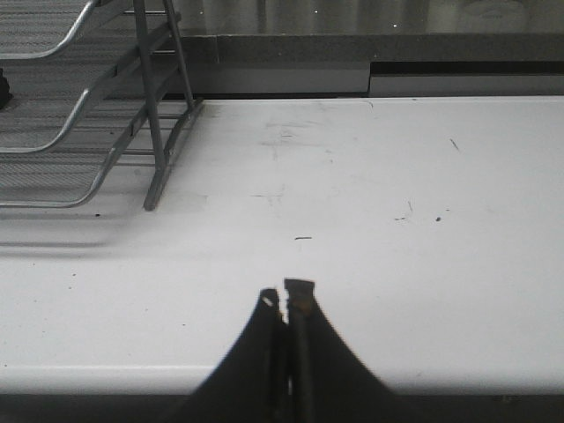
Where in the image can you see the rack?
[106,106]

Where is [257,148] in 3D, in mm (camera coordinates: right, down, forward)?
(-27, -65, 532)

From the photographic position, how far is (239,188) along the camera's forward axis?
0.459m

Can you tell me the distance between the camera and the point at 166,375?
10.90 inches

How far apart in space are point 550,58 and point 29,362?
27.59 inches

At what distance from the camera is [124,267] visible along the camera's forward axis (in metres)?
0.358

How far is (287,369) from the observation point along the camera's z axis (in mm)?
96

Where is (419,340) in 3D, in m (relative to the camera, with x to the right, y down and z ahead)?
(0.094, 0.094, 0.294)

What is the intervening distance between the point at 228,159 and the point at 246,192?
0.076m

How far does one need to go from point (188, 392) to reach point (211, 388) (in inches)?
8.96

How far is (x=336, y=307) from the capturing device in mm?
319

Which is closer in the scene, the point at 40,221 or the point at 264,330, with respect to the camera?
the point at 264,330

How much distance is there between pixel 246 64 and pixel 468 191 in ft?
1.184

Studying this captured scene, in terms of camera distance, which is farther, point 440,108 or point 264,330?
point 440,108

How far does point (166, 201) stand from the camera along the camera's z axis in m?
0.440

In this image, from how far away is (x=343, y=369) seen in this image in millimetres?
75

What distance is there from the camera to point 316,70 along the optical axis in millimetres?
640
